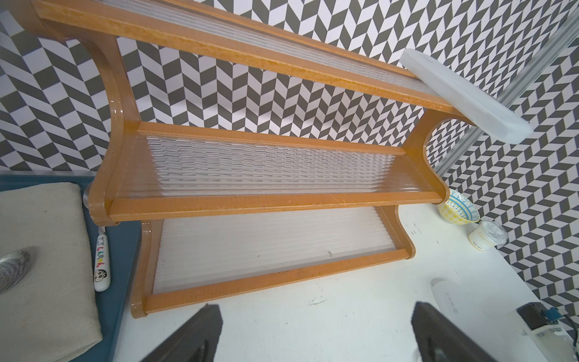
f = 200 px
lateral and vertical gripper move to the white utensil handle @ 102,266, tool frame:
Left by 281 mm, then down by 119 mm
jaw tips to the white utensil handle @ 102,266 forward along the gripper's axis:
142 mm
